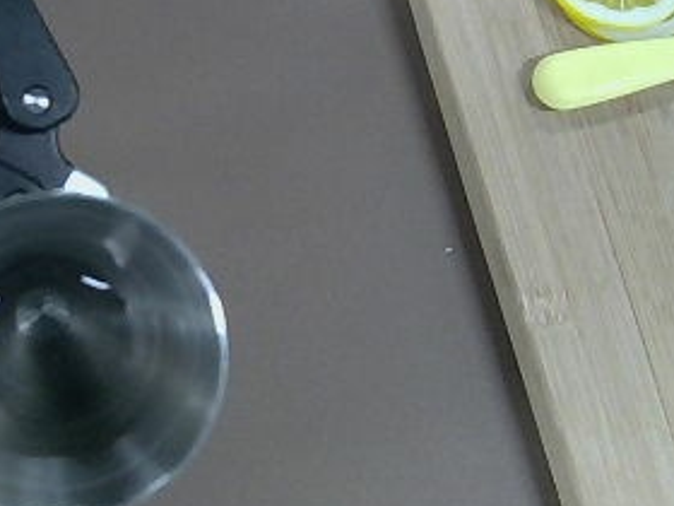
How far does the camera sit from point (102, 473)? about 16.3 centimeters
Would you say point (263, 254) lies more than 90 centimeters from where the camera is? Return a boolean. false
Work out how far point (157, 184) is from the camera's viewpoint. about 41.9 centimeters
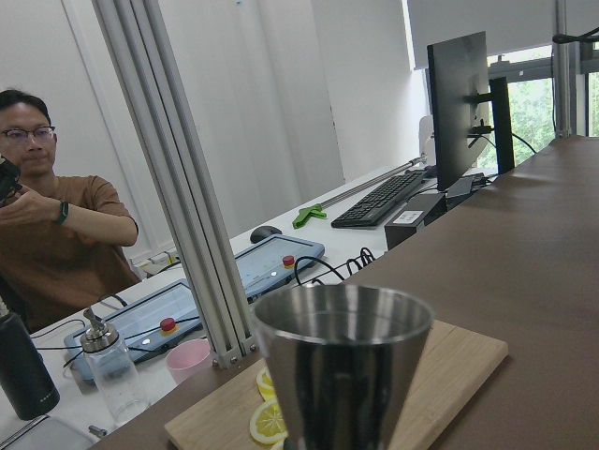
How far does the camera sit from point (529, 419)? about 41.6 centimeters
Would you say point (45, 112) lies more than 300 centimeters from where the camera is? Return a boolean. false
Work out how far point (290, 77) is from the camera's viewpoint. about 248.6 centimeters
